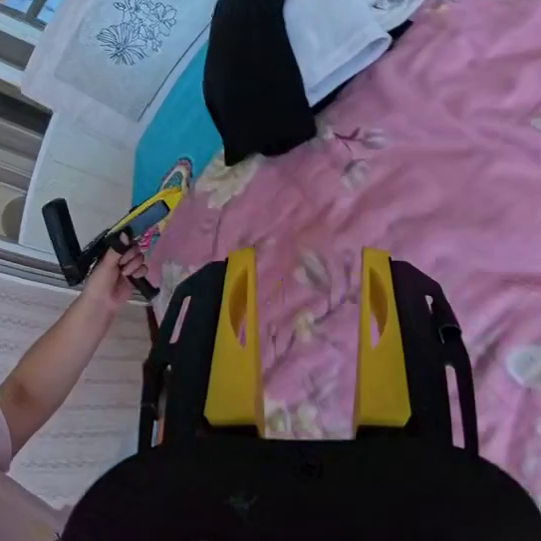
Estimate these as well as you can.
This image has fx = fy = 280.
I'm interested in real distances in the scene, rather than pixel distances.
The Euclidean distance from the point at x=126, y=321 to the point at x=111, y=191 measures 0.78 meters.
Of the point at x=126, y=321 and the point at x=111, y=191, the shallower in depth is the point at x=111, y=191.
The camera sees the point at x=100, y=432 at a depth of 1.03 meters.
